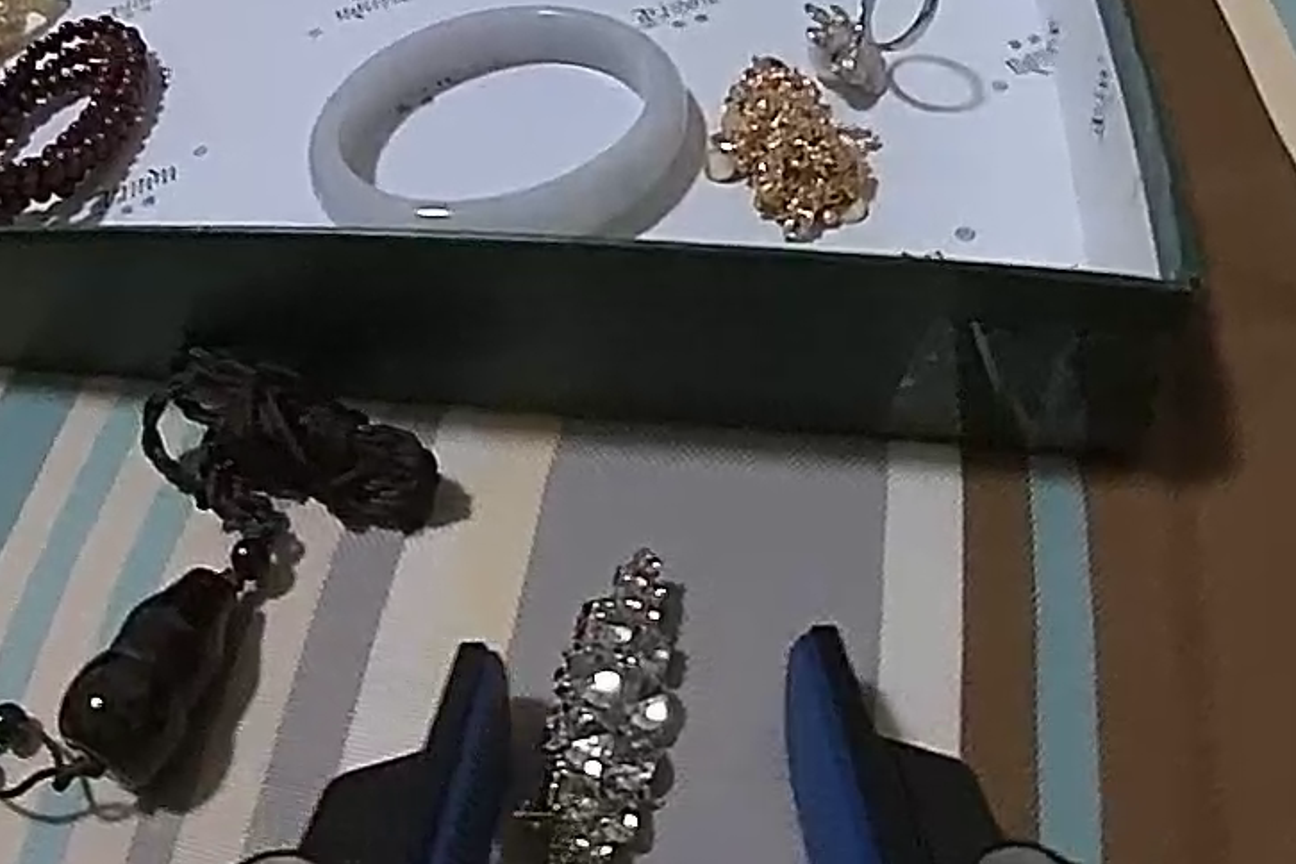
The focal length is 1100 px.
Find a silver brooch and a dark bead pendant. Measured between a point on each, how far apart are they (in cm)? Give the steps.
Silver brooch: pixel (609, 725), depth ≈ 12.5 cm
Dark bead pendant: pixel (143, 700), depth ≈ 12.2 cm
Difference across the image ≈ 5.8 cm
Depth difference = 12.5 − 12.2 = 0.3 cm
Straight-line distance = √(difference across the image² + depth difference²) = √(5.8² + 0.3²) = 5.8 cm
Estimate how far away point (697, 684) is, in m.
0.132
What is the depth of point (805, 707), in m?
0.110
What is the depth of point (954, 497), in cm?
14.5
